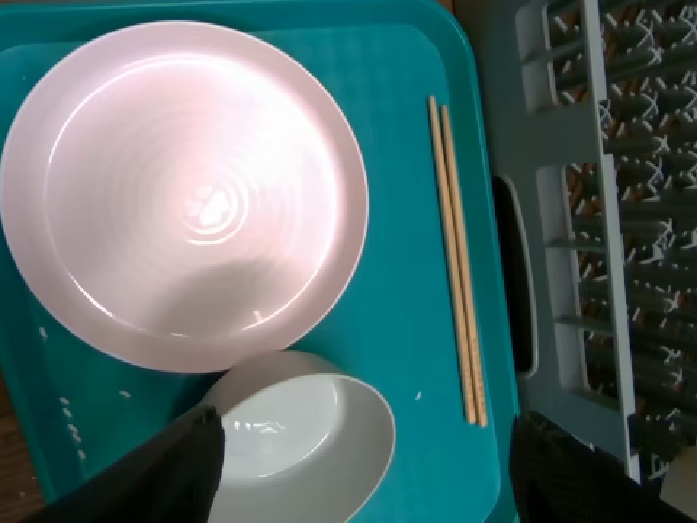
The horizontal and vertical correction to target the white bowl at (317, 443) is 0.033 metres to the left and 0.170 metres down.
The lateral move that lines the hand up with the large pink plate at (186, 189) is 0.103 metres to the left.
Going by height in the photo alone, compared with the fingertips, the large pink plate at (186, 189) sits higher.
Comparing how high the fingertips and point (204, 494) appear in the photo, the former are higher.
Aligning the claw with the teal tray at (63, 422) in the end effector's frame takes 0.166 metres to the left and 0.118 metres down.
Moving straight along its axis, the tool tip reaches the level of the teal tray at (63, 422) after 0.119 metres.
